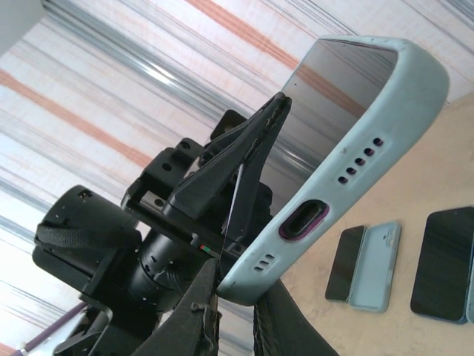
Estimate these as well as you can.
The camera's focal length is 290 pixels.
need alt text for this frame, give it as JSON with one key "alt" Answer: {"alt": "Black robot gripper holding a pale blue phone-like device above a table, with striped fabric behind"}
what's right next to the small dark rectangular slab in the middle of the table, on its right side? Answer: a pale blue rectangular piece
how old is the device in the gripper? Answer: can't tell from the photo
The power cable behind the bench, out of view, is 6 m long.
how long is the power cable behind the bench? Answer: The power cable behind the bench is 6 m long.
